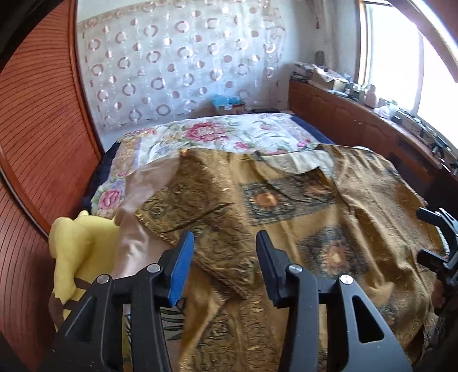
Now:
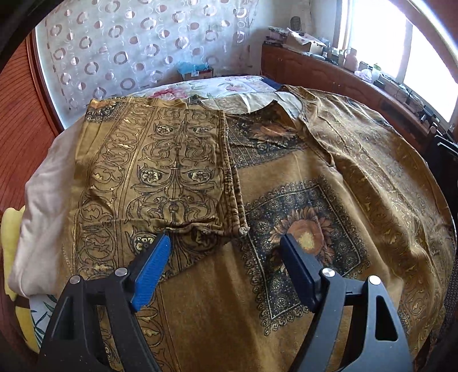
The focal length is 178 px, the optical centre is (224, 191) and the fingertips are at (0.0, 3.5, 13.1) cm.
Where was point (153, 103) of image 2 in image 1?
[231, 159]
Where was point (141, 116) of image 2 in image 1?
[226, 171]
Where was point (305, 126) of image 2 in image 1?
[336, 185]
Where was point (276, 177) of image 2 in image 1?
[320, 222]
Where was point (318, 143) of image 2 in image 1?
[343, 198]
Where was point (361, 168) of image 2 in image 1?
[369, 214]
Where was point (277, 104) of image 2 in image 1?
[319, 169]
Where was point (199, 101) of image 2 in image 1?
[262, 158]
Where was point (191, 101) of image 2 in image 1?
[257, 158]
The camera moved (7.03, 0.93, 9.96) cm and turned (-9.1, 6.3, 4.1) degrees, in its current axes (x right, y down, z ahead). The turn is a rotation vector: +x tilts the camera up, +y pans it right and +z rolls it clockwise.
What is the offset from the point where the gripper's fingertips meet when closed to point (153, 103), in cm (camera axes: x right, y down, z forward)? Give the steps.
Same point in image 1: (231, 159)
Lens distortion: too large to triangulate
Depth ≈ 20.3 cm
Right of the camera ≈ -9.5 cm
Down from the camera ≈ -11.8 cm
From the fingertips = (right, down, depth) - fingertips = (-9.5, -11.8, 20.3) - (0.0, 3.5, 13.1) = (-9.5, -15.3, 7.2) cm
Is that point where the fingertips would close? no
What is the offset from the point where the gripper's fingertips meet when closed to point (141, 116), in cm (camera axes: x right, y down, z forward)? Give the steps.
Same point in image 1: (226, 171)
Lens distortion: too large to triangulate
Depth ≈ 17.4 cm
Right of the camera ≈ -9.5 cm
Down from the camera ≈ -8.6 cm
From the fingertips = (right, down, depth) - fingertips = (-9.5, -8.6, 17.4) - (0.0, 3.5, 13.1) = (-9.5, -12.1, 4.3) cm
Is that point where the fingertips would close? no
